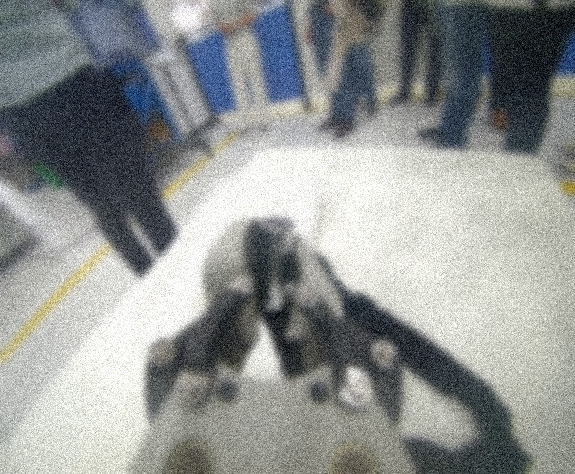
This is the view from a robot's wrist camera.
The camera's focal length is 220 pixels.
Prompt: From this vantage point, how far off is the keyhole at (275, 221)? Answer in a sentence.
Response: The distance from the camera to the keyhole at (275, 221) is 0.11 metres.

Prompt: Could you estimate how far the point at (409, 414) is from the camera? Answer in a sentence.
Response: By my estimate, the point at (409, 414) is 0.17 metres from the camera.

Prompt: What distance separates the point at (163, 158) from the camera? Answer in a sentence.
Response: The distance between the lens and the point at (163, 158) is 2.38 metres.

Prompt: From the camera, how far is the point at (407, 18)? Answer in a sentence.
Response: The distance between the lens and the point at (407, 18) is 1.60 metres.

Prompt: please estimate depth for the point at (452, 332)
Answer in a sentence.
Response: The point at (452, 332) appears at a camera distance of 0.20 metres.

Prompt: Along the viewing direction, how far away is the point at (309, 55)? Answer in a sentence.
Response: Looking through the camera, the point at (309, 55) is about 2.39 metres away.

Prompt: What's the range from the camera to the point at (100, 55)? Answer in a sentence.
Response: In camera coordinates, the point at (100, 55) has a depth of 1.54 metres.

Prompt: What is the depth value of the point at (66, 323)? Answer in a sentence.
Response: From where the picture was taken, the point at (66, 323) is about 1.16 metres away.

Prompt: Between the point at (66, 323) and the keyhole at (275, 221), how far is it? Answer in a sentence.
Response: The direct distance between the keyhole at (275, 221) and the point at (66, 323) works out to 1.66 metres.

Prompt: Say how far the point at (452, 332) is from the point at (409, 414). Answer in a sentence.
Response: Measured point to point, the point at (452, 332) and the point at (409, 414) are 0.09 metres apart.

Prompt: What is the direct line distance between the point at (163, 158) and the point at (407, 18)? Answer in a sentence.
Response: distance from the point at (163, 158) to the point at (407, 18) is roughly 2.64 metres

